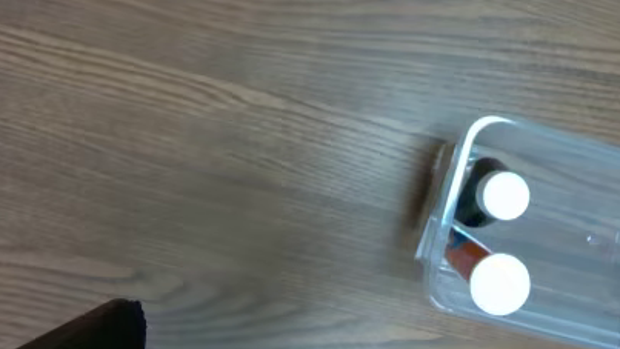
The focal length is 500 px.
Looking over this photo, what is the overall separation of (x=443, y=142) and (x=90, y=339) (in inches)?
14.10

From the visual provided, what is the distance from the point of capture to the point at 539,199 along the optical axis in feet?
1.333

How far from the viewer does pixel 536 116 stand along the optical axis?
1.331 ft

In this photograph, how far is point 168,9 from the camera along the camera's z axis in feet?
1.349

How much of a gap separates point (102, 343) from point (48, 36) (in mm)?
390

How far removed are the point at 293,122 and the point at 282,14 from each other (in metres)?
0.088

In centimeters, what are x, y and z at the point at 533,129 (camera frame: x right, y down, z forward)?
(18.6, -3.7, 39.4)

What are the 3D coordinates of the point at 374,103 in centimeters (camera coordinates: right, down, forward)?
(5.4, -5.9, 40.8)

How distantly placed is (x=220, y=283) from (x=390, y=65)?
22.3cm

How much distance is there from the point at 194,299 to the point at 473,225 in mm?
227

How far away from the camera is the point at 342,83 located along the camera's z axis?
40.9 centimetres

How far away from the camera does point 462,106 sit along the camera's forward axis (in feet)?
1.334

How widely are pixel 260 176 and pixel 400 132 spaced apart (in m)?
0.119

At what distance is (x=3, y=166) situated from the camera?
41.7 centimetres

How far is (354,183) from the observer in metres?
0.410

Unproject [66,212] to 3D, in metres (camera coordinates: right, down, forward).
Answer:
(-0.185, 0.029, 0.417)

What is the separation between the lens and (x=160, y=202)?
41.5 cm

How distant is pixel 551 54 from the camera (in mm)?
403
